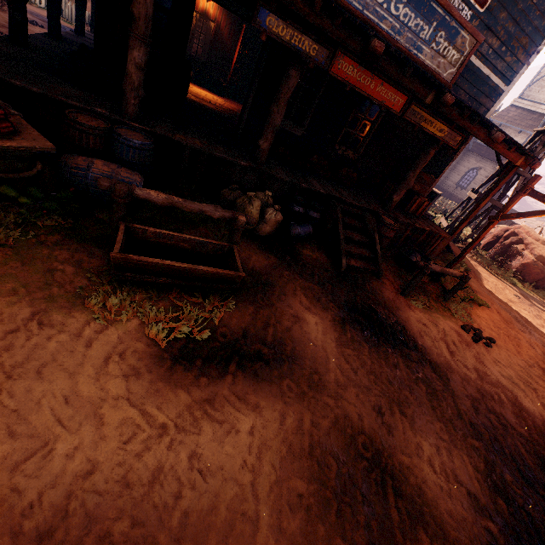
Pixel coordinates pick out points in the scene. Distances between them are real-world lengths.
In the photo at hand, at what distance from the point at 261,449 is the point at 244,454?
0.58 ft

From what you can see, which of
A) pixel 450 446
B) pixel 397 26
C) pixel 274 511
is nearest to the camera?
pixel 274 511

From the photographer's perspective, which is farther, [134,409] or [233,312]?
[233,312]

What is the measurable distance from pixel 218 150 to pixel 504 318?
9108 mm

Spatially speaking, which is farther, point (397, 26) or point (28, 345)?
point (397, 26)

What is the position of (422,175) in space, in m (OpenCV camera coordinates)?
(4.49, -2.89, 8.15)

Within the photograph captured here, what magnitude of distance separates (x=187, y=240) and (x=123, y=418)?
2193 mm

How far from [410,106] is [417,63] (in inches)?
28.4

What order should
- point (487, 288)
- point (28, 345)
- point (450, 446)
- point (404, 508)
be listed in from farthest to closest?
1. point (487, 288)
2. point (450, 446)
3. point (404, 508)
4. point (28, 345)

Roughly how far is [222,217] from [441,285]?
6.51 m

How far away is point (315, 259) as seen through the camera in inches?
233

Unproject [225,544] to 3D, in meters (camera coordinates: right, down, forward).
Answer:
(-0.33, 1.92, 1.92)

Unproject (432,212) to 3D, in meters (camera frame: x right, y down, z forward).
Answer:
(10.43, -3.92, 17.80)

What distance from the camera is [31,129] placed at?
11.4ft

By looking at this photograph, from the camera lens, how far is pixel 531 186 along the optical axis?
22.3 feet

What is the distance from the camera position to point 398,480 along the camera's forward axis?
111 inches

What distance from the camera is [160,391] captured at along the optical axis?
2.53 meters

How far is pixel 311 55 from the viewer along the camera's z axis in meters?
4.66

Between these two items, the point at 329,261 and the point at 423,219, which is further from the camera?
the point at 423,219

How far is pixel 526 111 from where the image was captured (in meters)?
24.5

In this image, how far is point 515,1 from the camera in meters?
6.65

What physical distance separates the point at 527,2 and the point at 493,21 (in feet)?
2.86

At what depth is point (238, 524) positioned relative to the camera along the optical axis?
202 centimetres
